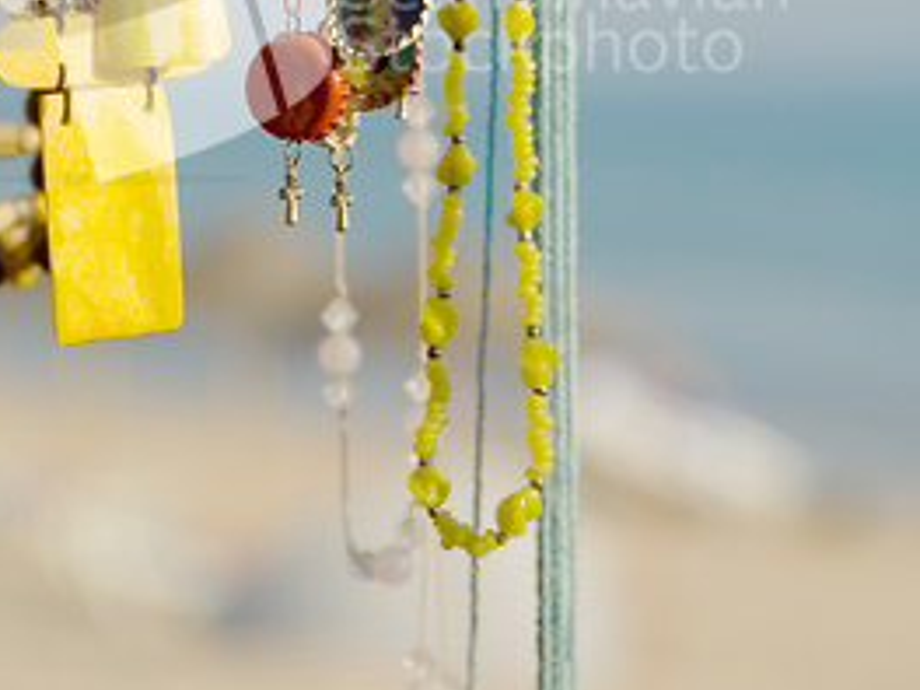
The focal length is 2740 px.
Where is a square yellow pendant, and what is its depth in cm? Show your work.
Location: (113, 215)
Opposite edges: (106, 89), (117, 337)
Size in the image = √((117 − 106)² + (337 − 89)²) = 248 px
True size ≈ 3.7 cm
Distance = focal length × true size ÷ size in the image = 2740 × 3.7 ÷ 248 = 40.9 cm
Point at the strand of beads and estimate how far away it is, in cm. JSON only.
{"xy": [446, 274], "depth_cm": 44.6}
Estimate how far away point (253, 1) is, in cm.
42.0
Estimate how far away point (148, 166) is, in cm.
41.6
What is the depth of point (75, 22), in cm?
40.2
